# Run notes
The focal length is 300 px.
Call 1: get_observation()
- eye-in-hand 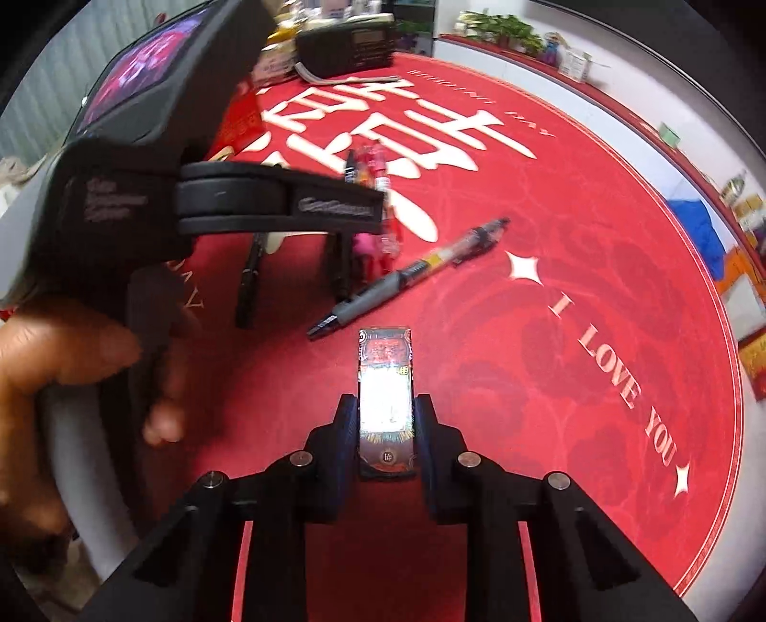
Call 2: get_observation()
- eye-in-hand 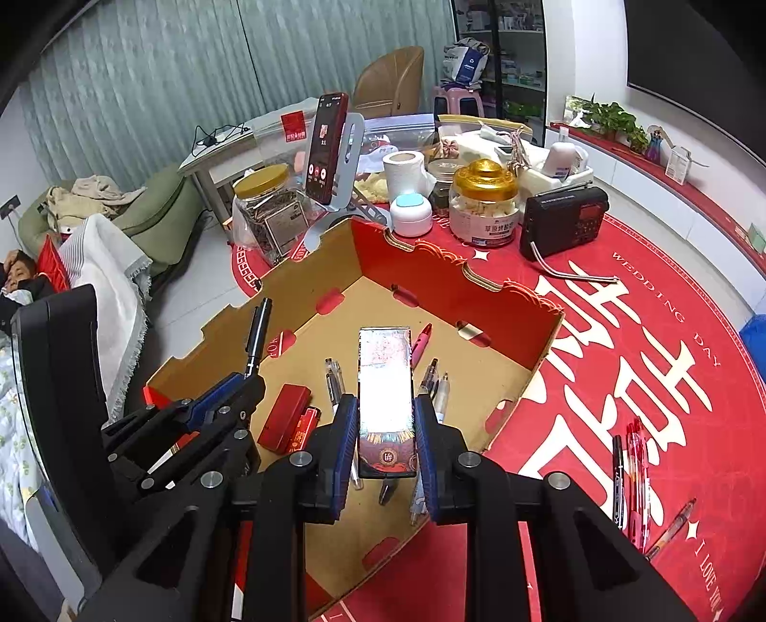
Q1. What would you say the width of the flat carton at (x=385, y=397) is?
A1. Roughly 2.2 centimeters.

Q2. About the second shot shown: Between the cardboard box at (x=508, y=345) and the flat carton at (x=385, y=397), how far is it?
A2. Roughly 18.8 centimeters.

